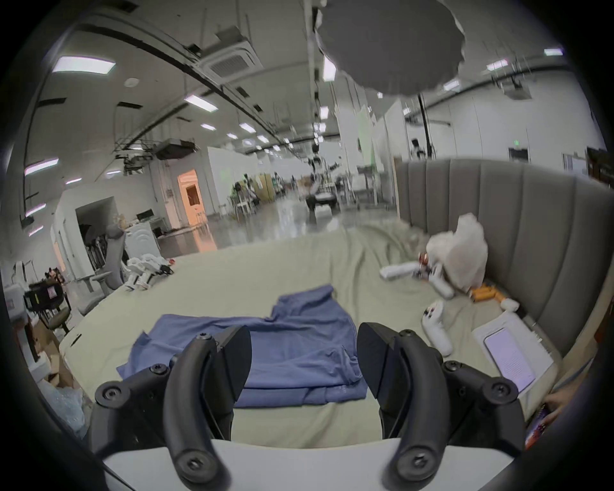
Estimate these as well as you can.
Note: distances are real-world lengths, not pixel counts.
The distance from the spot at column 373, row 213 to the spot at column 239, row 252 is 276 cm.
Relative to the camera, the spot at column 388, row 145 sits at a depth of 284 cm.
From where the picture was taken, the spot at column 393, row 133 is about 238 cm away.
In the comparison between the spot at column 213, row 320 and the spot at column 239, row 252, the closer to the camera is the spot at column 213, row 320.
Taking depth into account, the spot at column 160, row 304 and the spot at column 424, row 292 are 98 cm apart.
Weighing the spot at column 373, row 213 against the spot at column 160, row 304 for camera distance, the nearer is the spot at column 160, row 304.
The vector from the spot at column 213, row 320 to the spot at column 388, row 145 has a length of 363 cm.
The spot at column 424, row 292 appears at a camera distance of 43 cm.
